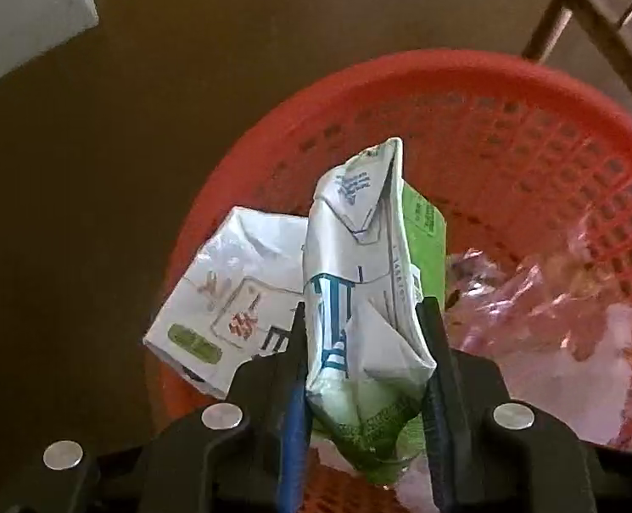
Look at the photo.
**Find the depth of the crushed green-and-white carton at (366,313). In cm, please.**
Approx. 10.1 cm

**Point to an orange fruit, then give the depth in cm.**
Not in the image

